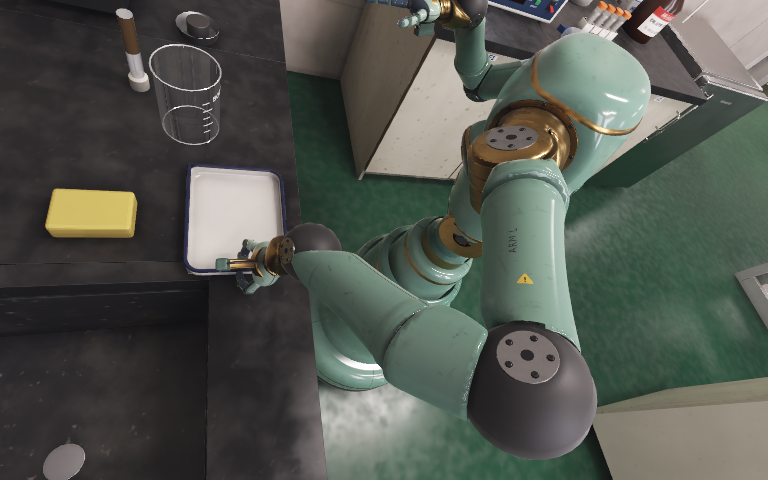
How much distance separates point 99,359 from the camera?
605 mm

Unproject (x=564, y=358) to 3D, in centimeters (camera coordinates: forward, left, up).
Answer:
(22.8, -11.1, -7.3)

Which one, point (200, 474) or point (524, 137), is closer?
point (524, 137)

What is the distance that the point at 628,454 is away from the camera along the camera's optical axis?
1.399 meters

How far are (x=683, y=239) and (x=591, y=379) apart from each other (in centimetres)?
307.4

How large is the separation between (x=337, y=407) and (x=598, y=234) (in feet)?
6.132

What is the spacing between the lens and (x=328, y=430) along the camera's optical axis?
4.080ft

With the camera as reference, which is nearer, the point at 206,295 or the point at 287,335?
the point at 287,335

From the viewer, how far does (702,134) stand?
2.085 m

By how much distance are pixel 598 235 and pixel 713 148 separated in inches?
92.93

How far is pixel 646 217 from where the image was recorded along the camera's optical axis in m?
2.552

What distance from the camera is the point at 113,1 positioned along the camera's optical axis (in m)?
0.643

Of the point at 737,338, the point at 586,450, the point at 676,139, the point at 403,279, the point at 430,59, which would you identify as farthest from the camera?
the point at 737,338

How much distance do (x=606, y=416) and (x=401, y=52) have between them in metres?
1.611

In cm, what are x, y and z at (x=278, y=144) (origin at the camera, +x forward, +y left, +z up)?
(68.0, 19.3, 17.5)

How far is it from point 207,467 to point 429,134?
1.365 meters

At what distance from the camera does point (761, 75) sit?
251.5 centimetres

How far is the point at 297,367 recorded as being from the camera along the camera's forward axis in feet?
1.706

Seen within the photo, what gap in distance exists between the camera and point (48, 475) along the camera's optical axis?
523 mm

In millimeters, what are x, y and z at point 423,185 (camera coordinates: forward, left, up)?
(1915, -203, 280)

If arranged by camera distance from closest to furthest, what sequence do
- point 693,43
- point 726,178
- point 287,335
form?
point 287,335
point 693,43
point 726,178

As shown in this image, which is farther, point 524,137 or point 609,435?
point 609,435

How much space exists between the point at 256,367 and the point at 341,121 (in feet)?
5.274
